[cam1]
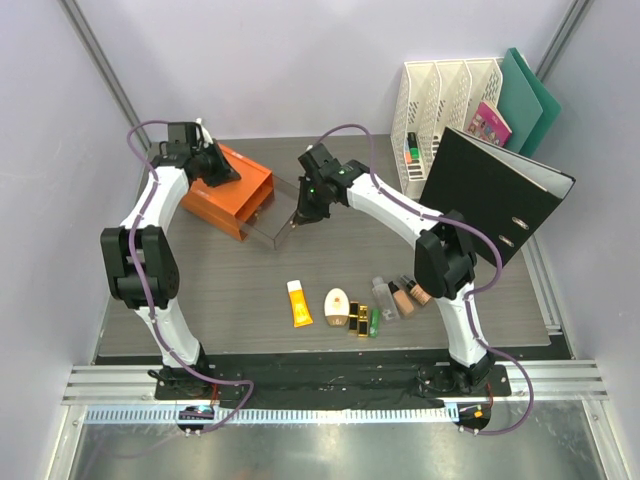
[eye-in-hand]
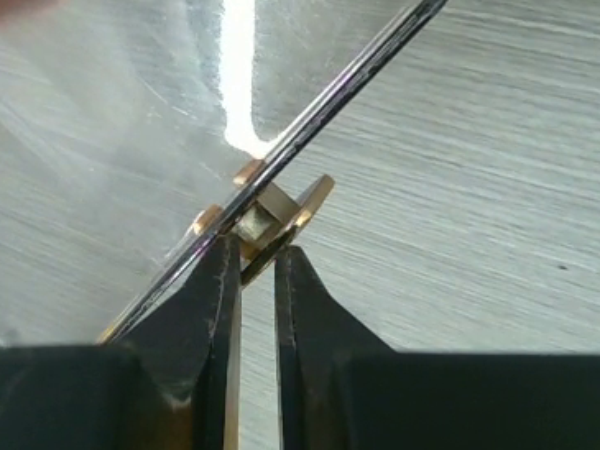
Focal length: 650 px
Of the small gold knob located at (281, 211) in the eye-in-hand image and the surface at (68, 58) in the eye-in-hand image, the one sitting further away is the surface at (68, 58) in the eye-in-hand image.
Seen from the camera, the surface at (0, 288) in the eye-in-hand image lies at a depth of 415 mm.
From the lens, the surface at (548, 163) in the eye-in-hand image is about 223 mm away.
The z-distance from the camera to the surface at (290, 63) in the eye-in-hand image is 248 mm.
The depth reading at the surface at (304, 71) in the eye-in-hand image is 247 mm.
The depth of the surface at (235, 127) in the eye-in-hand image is 273 mm.
